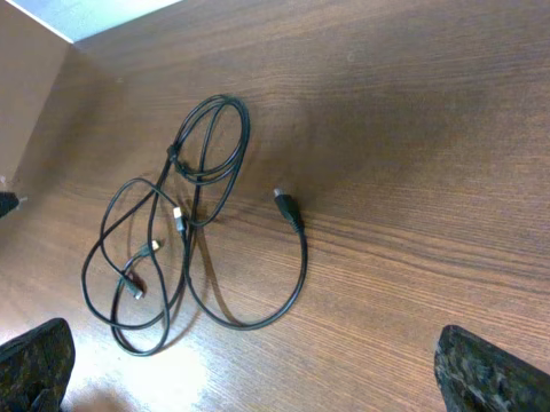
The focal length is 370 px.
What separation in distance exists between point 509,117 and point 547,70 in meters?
0.047

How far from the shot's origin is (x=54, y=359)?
0.084 meters

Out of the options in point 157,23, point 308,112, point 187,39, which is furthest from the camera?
point 157,23

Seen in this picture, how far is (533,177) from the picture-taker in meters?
0.295

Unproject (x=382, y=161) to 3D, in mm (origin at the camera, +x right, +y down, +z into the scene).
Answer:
(105, -43, 370)

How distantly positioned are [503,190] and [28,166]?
1.003 metres

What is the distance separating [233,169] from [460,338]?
0.415m

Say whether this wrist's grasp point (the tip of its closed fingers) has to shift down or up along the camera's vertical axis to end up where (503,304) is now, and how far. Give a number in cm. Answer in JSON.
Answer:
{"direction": "down", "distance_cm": 3.8}

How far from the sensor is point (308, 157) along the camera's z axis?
1.384 feet

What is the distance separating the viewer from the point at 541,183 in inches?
11.44

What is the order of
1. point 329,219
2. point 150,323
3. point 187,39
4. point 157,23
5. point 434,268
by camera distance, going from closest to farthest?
1. point 434,268
2. point 329,219
3. point 150,323
4. point 187,39
5. point 157,23

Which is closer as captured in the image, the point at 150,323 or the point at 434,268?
the point at 434,268

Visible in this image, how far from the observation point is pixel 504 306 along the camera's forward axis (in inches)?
10.94

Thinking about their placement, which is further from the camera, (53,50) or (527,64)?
(53,50)

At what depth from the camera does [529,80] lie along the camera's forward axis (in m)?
0.320

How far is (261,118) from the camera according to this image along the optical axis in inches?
19.13

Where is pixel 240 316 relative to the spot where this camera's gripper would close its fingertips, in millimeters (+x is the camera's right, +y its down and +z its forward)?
(-34, 86, 309)

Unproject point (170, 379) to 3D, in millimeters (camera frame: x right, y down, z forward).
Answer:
(-123, 203, 429)

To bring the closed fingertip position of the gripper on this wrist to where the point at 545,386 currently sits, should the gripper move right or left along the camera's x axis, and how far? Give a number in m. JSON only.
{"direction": "right", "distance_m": 0.051}

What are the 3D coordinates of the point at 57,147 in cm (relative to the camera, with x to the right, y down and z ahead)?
(-50.4, -13.7, 83.5)

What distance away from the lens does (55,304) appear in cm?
62.2

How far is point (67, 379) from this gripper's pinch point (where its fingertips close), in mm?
49

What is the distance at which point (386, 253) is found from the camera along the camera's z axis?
33.8 cm

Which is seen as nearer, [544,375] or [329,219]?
[544,375]

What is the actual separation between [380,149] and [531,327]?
19.4 centimetres

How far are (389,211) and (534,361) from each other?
15.3 cm

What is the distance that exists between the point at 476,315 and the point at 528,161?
0.128 m
